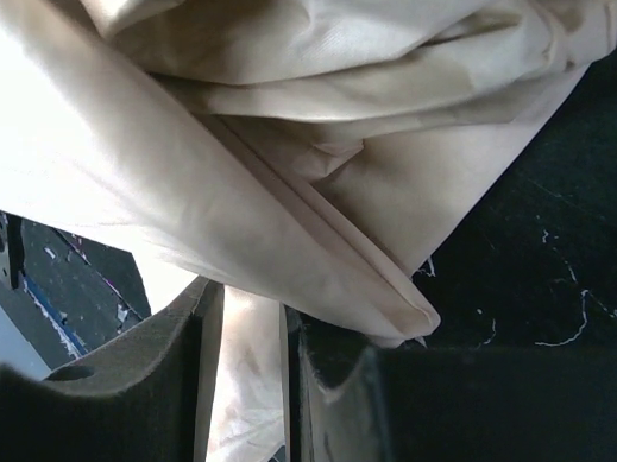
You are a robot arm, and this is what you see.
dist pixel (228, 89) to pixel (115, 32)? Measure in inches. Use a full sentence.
The Euclidean distance from pixel (228, 89) to pixel (115, 32) measures 1.0 inches.
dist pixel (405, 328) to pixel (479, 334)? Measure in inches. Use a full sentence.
The Euclidean distance from pixel (405, 328) to pixel (479, 334) measures 1.0 inches.
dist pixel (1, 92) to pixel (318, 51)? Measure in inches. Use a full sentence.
The Euclidean distance from pixel (1, 92) to pixel (318, 51) measures 2.1 inches.
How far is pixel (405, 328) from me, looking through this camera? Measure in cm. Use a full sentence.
The estimated depth of pixel (405, 328) from the camera is 11.4 centimetres.
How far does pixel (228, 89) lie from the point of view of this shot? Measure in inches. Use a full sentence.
Along the camera's viewing axis, pixel (228, 89) is 3.9 inches out.
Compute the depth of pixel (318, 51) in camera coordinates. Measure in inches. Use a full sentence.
From the viewpoint of this photo, pixel (318, 51) is 3.5 inches away.
